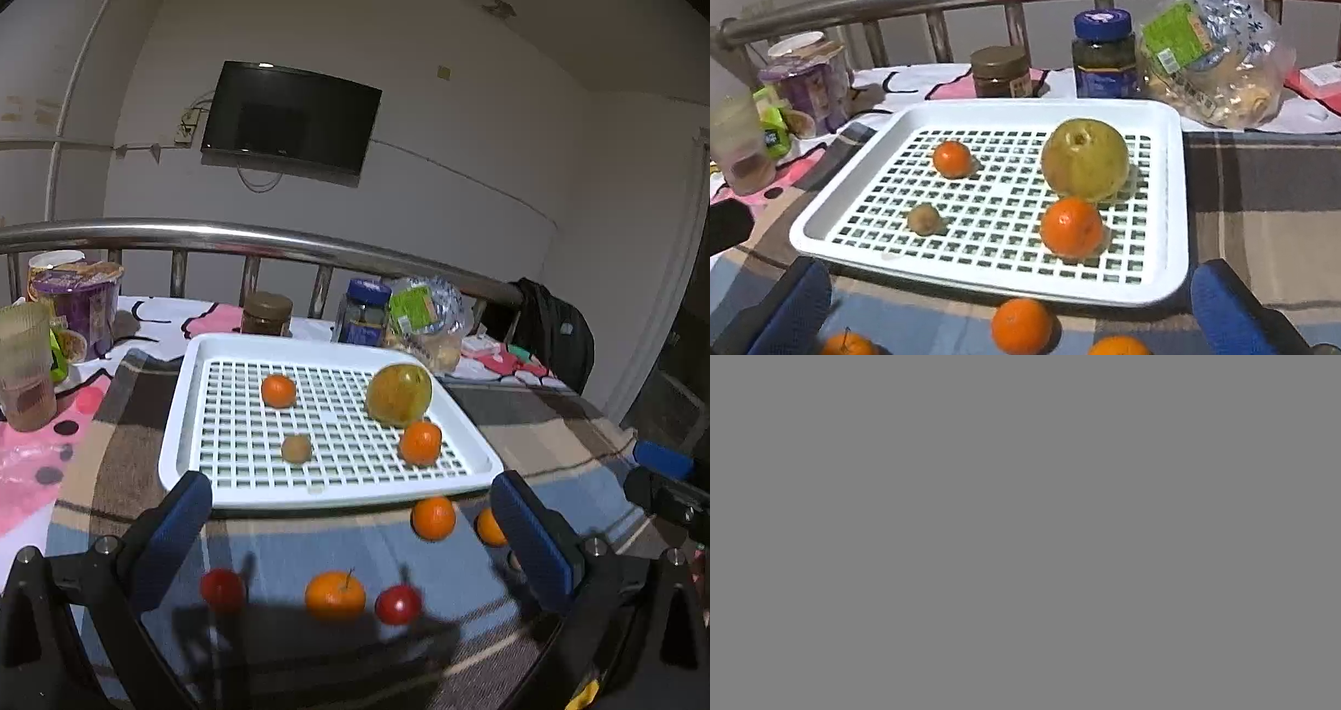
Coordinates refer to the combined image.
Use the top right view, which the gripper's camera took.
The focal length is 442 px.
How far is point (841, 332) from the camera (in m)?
0.262
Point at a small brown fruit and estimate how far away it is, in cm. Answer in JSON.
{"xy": [925, 219], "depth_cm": 34.8}
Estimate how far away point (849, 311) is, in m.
0.308
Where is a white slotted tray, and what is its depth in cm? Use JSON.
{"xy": [1168, 202], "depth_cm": 31.3}
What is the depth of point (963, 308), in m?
0.300
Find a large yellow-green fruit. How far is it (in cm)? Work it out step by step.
Position in the image: (1086, 158)
Endpoints: (1042, 150), (1130, 169)
Size in pixels = sqrt((1130 - 1042)^2 + (169 - 150)^2) = 90 px
True size ≈ 7.1 cm
Depth = focal length * true size / size in pixels = 442 * 7.1 / 90 = 34.9 cm
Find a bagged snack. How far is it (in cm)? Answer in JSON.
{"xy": [1211, 65], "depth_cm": 42.9}
